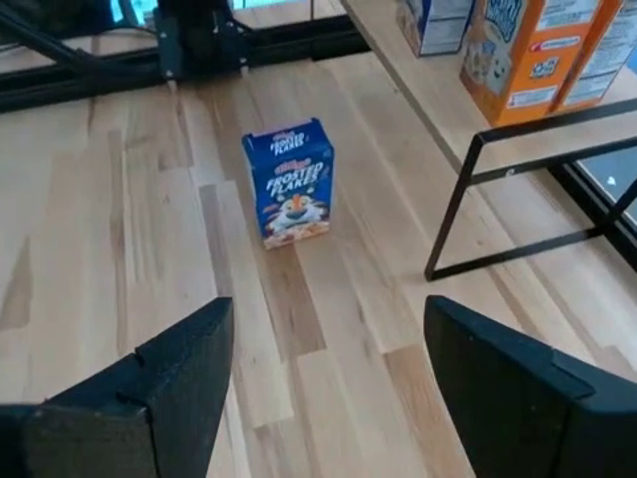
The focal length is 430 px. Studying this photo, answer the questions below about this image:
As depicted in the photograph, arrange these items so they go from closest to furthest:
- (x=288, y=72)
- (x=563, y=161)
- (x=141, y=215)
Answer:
(x=563, y=161), (x=141, y=215), (x=288, y=72)

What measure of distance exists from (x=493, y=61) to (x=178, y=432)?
0.34m

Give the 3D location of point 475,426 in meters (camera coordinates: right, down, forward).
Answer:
(0.030, 0.036, 0.084)

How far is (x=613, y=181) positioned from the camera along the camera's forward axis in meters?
0.49

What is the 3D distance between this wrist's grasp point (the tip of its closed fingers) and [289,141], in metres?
0.28

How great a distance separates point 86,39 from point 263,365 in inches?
24.97

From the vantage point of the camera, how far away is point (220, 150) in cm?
54.2

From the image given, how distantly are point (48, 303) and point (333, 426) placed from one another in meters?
0.30

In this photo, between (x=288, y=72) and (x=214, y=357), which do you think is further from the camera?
(x=288, y=72)

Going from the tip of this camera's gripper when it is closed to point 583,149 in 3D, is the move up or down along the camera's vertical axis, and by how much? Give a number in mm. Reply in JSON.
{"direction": "up", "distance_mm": 87}

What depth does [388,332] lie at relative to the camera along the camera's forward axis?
0.40m

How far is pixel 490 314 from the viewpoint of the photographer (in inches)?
16.38

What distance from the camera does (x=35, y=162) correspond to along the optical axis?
1.717 feet

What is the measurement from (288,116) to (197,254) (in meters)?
0.24

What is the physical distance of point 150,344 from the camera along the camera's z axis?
0.08 m

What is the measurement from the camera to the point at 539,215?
0.49 m

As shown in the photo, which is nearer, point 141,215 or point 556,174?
point 141,215

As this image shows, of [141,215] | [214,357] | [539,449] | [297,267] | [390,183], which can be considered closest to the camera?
[539,449]

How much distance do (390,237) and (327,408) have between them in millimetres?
192

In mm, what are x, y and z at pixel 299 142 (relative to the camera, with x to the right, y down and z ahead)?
(-17, -82, 367)

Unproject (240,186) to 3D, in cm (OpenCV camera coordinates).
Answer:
(-9.2, -6.2, 50.6)

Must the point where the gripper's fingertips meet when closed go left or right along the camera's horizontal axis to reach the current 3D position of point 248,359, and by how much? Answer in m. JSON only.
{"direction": "left", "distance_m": 0.067}

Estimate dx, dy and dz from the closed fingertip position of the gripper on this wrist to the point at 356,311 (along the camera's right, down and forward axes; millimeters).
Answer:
(31, 50, 305)

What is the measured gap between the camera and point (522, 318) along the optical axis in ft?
1.36

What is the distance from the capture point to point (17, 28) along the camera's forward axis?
507 millimetres

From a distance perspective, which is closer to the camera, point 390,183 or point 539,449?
point 539,449

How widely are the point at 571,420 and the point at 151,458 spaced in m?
0.06
